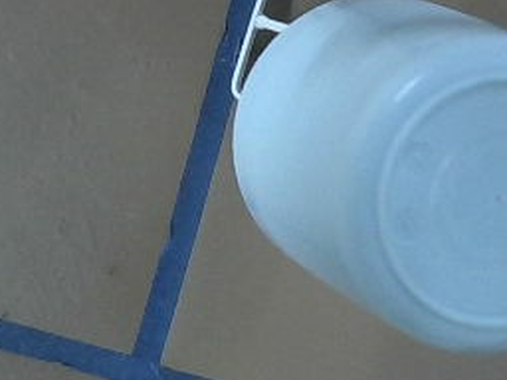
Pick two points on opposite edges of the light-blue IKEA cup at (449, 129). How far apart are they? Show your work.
True size ≈ 5.5 cm
Edge pixels: (376, 314), (490, 27)
Size in the image = √((490 − 376)² + (314 − 27)²) = 309 px
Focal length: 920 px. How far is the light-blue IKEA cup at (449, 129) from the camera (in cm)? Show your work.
Distance from the camera = focal length × true size / size in the image = 920 × 5.5 / 309 = 16.4 cm
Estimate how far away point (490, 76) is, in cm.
16.1
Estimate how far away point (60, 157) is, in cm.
31.6
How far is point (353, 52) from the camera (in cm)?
18.5
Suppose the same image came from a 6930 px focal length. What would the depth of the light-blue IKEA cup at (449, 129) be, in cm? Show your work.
Distance from the camera = focal length × true size / size in the image = 6930 × 5.5 / 309 = 123.3 cm
